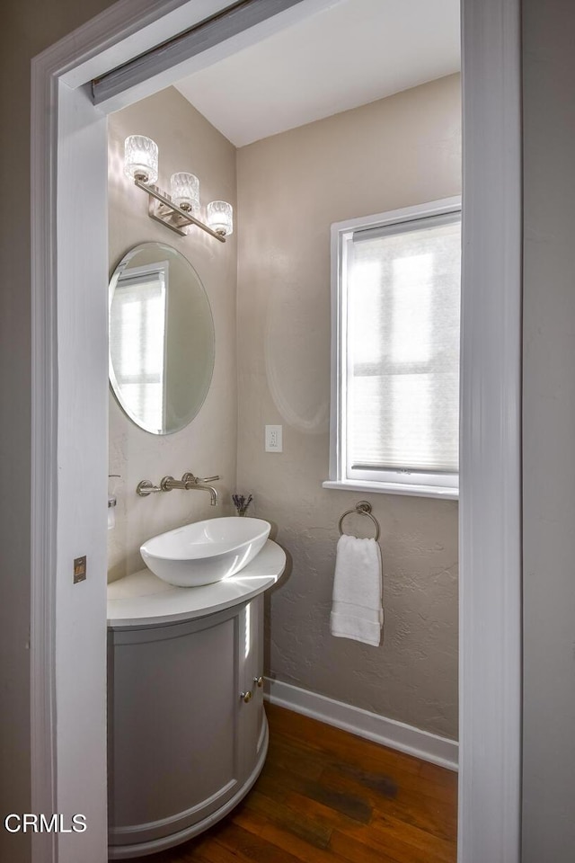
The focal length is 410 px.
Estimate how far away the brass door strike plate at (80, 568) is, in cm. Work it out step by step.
Edge pixels: (80, 556), (80, 582)
True span ~ 5.9 cm
Span in pixels = 582 - 556 = 26 px
Depth = focal length * true span / span in pixels = 410 * 5.9 / 26 = 93.0 cm
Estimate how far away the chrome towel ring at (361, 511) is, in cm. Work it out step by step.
Edge pixels: (337, 526), (380, 526)
True span ~ 17.6 cm
Span in pixels = 380 - 337 = 43 px
Depth = focal length * true span / span in pixels = 410 * 17.6 / 43 = 167.8 cm
